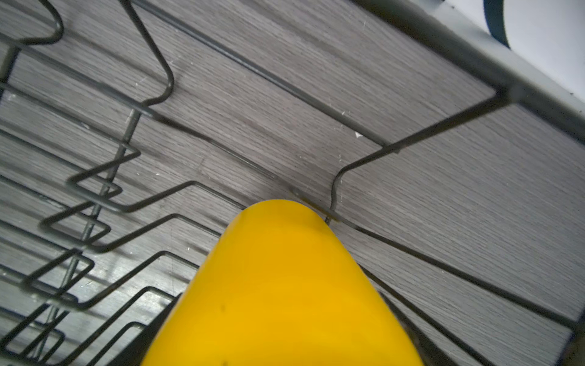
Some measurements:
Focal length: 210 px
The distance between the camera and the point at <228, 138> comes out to 0.160m.
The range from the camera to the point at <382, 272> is 0.180m.
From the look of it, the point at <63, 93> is 0.147m from the camera.
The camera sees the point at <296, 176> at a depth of 0.167m.
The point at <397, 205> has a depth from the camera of 0.176m.
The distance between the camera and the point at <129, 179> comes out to 0.155m.
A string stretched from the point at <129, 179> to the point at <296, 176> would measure 0.128m.
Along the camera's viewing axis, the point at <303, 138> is 0.165m out.
